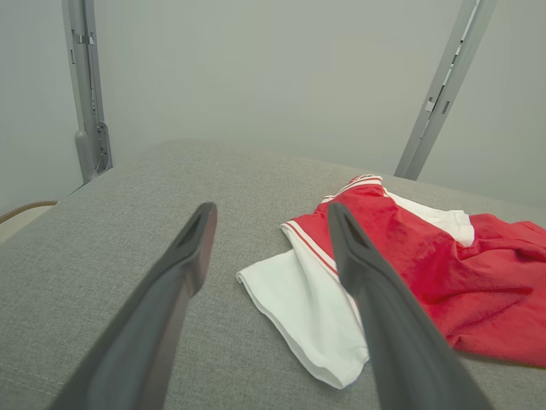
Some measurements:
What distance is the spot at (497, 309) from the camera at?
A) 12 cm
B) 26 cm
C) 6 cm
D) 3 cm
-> B)
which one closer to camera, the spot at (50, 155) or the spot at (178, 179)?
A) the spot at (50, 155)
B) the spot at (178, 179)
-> B)
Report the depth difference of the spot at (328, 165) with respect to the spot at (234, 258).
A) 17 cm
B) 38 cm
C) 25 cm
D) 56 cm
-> C)
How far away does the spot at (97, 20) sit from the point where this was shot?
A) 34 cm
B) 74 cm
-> B)
